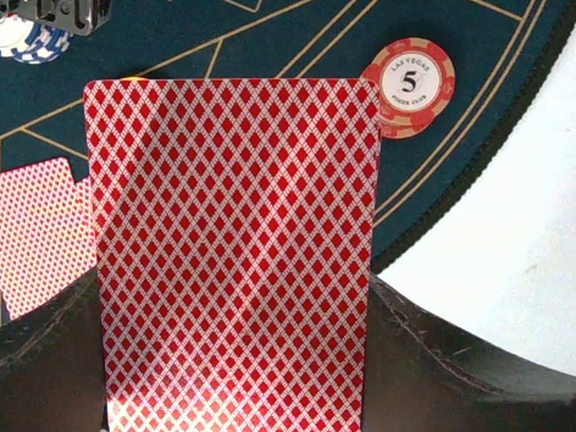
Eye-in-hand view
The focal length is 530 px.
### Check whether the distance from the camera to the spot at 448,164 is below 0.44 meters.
yes

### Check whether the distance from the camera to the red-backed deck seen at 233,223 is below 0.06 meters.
no

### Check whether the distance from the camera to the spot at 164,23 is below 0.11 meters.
no

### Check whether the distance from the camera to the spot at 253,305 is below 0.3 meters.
yes

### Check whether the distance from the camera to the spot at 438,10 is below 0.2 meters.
no

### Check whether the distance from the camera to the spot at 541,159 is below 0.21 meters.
no

